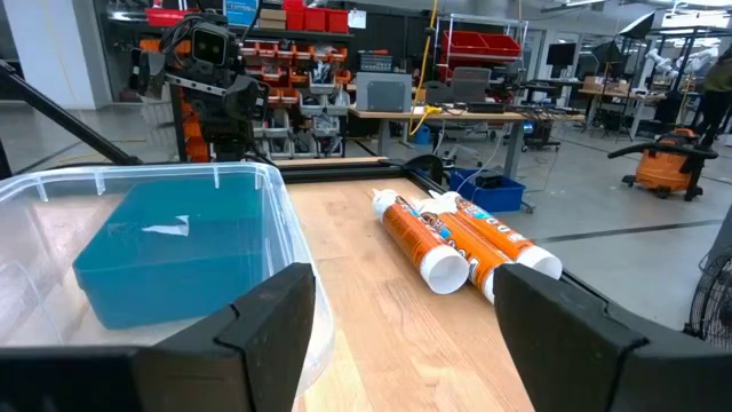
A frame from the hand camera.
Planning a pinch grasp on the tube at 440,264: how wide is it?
4.4 cm

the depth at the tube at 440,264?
40.0 cm

